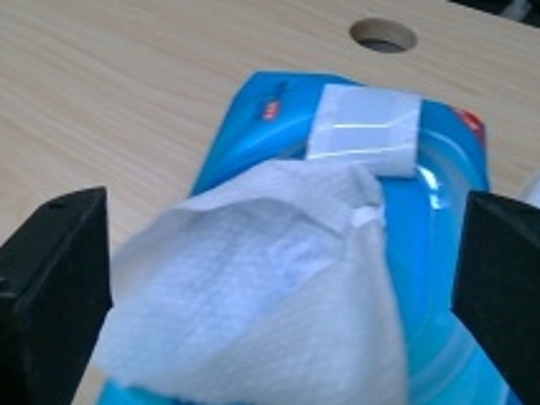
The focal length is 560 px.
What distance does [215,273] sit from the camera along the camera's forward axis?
0.537 feet

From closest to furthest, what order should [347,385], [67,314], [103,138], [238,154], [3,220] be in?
[67,314], [347,385], [238,154], [3,220], [103,138]

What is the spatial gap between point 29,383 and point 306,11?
1.322 ft

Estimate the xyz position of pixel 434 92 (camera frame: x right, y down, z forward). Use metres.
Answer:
(0.105, -0.071, 0.365)

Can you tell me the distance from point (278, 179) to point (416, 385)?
72 millimetres

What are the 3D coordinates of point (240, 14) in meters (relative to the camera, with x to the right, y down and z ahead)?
(-0.023, -0.144, 0.418)

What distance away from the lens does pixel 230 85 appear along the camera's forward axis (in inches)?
13.91

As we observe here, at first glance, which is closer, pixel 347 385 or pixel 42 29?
pixel 347 385

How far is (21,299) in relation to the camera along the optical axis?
0.210 feet

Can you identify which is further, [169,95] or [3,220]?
[169,95]

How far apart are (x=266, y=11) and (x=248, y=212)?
0.964 feet

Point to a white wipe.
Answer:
(263, 299)

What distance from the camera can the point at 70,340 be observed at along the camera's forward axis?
0.080 meters

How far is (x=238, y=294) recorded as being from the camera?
0.160 m

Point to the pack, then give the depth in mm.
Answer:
[439,194], 185 mm

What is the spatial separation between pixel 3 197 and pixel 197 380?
0.591 feet

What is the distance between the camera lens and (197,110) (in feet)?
1.091

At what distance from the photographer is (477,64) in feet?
1.288

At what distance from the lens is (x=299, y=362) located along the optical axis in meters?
0.132
